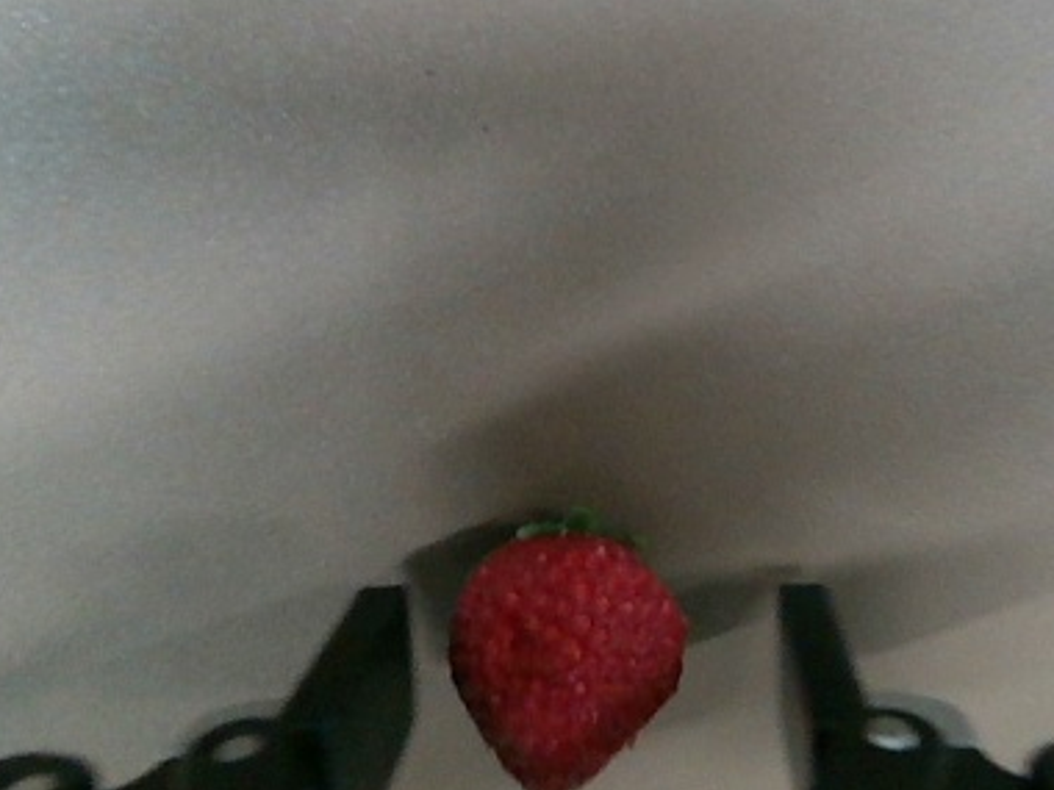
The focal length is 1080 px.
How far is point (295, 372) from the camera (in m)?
0.149
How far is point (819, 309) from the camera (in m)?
0.147
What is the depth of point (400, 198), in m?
0.140
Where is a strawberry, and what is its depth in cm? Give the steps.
Pixel: (567, 636)
Edges: (479, 723), (648, 567)
Apparent size = √((648 − 479)² + (723 − 567)²) = 230 px
True size ≈ 3.0 cm
Distance = focal length × true size / apparent size = 1080 × 3.0 / 230 = 14.1 cm
